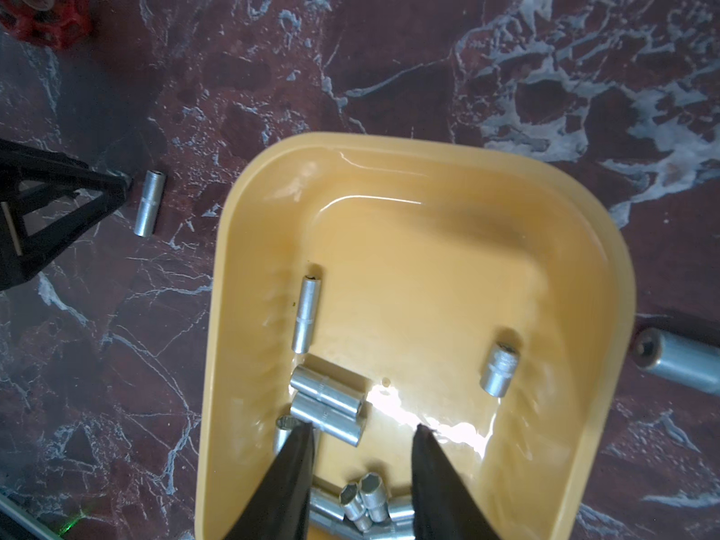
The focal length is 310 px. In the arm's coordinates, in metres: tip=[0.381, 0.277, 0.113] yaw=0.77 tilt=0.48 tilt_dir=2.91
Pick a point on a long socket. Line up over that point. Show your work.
Long socket: at (316, 385)
Where the gripper would land: (403, 344)
Gap right in the picture ~ -0.054 m
Gap up in the picture ~ -0.027 m
Picture right, in the arm's axes = (cos(yaw), sin(yaw)) = (cos(0.77), sin(0.77)) = (0.718, 0.696)
Picture up, in the arm's axes = (-sin(yaw), cos(yaw)) = (-0.696, 0.718)
Move = gap right * picture right + gap up * picture up = -0.054 * (0.718, 0.696) + (-0.027) * (-0.696, 0.718) = (-0.020, -0.057) m
Target = tip + move = (0.381, 0.277) + (-0.020, -0.057) = (0.361, 0.220) m
Length of the move = sqrt((-0.020)**2 + (-0.057)**2) = 0.060 m
Lined up already (within 0.02 m)? 0.060 >= 0.02, so no
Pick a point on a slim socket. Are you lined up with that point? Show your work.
Slim socket: at (310, 289)
Where the gripper would land: (403, 344)
Gap right in the picture ~ -0.058 m
Gap up in the picture ~ 0.031 m
Picture right, in the arm's axes = (cos(yaw), sin(yaw)) = (cos(0.77), sin(0.77)) = (0.718, 0.696)
Picture up, in the arm's axes = (-sin(yaw), cos(yaw)) = (-0.696, 0.718)
Move = gap right * picture right + gap up * picture up = -0.058 * (0.718, 0.696) + 0.031 * (-0.696, 0.718) = (-0.063, -0.018) m
Target = tip + move = (0.381, 0.277) + (-0.063, -0.018) = (0.318, 0.259) m
Length of the move = sqrt((-0.063)**2 + (-0.018)**2) = 0.066 m
Lined up (within 0.02 m)? 0.066 >= 0.02, so no
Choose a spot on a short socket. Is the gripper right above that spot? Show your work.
Short socket: at (503, 362)
Where the gripper would land: (403, 344)
Gap right in the picture ~ 0.054 m
Gap up in the picture ~ -0.001 m
Picture right, in the arm's axes = (cos(yaw), sin(yaw)) = (cos(0.77), sin(0.77)) = (0.718, 0.696)
Picture up, in the arm's axes = (-sin(yaw), cos(yaw)) = (-0.696, 0.718)
Move = gap right * picture right + gap up * picture up = 0.054 * (0.718, 0.696) + (-0.001) * (-0.696, 0.718) = (0.039, 0.037) m
Target = tip + move = (0.381, 0.277) + (0.039, 0.037) = (0.420, 0.314) m
Length of the move = sqrt(0.039**2 + 0.037**2) = 0.054 m
Lined up (within 0.02 m)? 0.054 >= 0.02, so no
